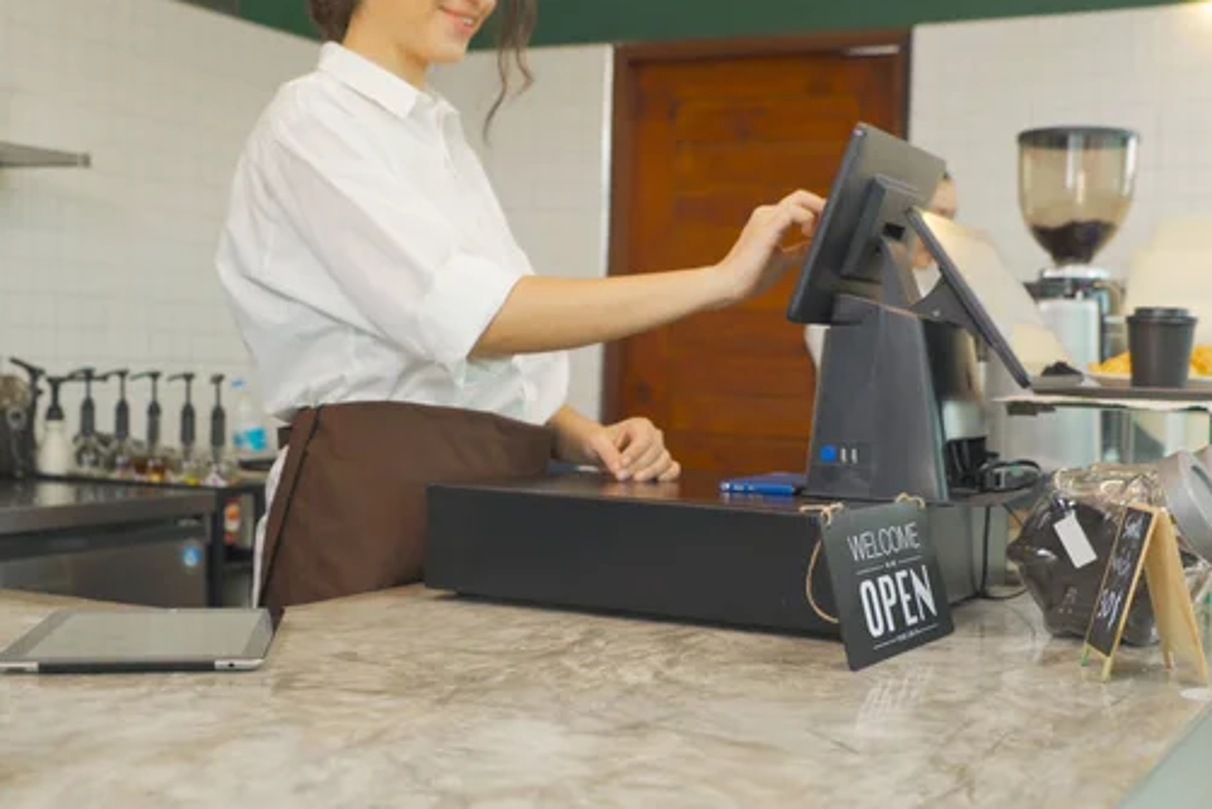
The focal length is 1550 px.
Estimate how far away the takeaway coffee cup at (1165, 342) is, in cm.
189.8
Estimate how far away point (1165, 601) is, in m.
1.225
